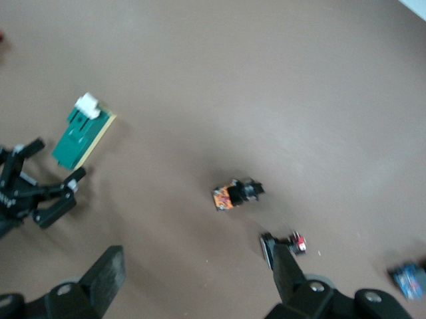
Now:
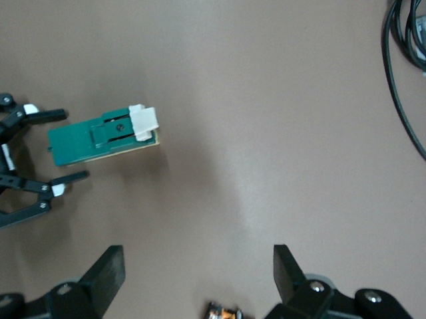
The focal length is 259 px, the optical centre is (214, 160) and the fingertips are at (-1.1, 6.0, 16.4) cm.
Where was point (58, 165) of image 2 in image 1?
[70, 168]
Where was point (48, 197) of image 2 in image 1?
[68, 190]
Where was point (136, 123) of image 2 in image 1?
[85, 109]
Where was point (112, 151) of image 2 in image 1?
[90, 138]
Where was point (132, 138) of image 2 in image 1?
[90, 120]
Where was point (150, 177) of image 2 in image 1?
[126, 139]
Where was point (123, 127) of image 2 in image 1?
[81, 118]
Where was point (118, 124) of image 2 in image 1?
[78, 118]
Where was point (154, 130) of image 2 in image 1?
[98, 105]
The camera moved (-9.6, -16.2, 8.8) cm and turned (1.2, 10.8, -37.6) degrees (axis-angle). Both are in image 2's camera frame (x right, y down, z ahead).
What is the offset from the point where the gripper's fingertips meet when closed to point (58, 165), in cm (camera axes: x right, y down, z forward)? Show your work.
Match in image 1: (70, 168)
Lens distortion: small
Corrected for the turn = (70, 168) rotated by (-1.2, -10.8, 37.6) degrees = (30, 57)
Shift in y = 57 - 165 = -108 px
Pixels from centre = 57 - 160 = -103 px
Depth = (focal length · move down - pixels from centre · move ahead) / shift = (259 · (-16.2) - (-103) · 8.8) / (-108) = (-4195.8 - (-906.4)) / (-108) = -3289.4 / (-108) = 30.5 cm
Right of the camera ≈ -18.6 cm
Down from the camera ≈ 0.6 cm
From the fingertips = (right, down, depth) - fingertips = (-18.6, 0.6, 30.5) - (-1.1, 6.0, 16.4) = (-17.5, -5.4, 14.1) cm
Is that point where the fingertips would close? no
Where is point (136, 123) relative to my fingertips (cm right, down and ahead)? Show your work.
Match in image 1: (85, 109)
Lens distortion: small
Corrected for the turn = (85, 109) rotated by (-1.2, -10.8, 37.6) degrees = (87, 19)
Shift in y = 19 - 123 = -104 px
Pixels from centre = 19 - 160 = -141 px
Depth = (focal length · move down - pixels from centre · move ahead) / shift = (259 · (-16.2) - (-141) · 8.8) / (-104) = (-4195.8 - (-1240.8)) / (-104) = -2955 / (-104) = 28.4 cm
Right of the camera = (x - centre x) · depth / focal length = (136 - 214) · 28.4 / 259 = -8.6 cm
Down from the camera = (y - centre y) · depth / focal length = (123 - 160) · 28.4 / 259 = -4.1 cm
From the fingertips = (right, down, depth) - fingertips = (-8.6, -4.1, 28.4) - (-1.1, 6.0, 16.4) = (-7.5, -10.1, 12.0) cm
Is that point where the fingertips would close? no
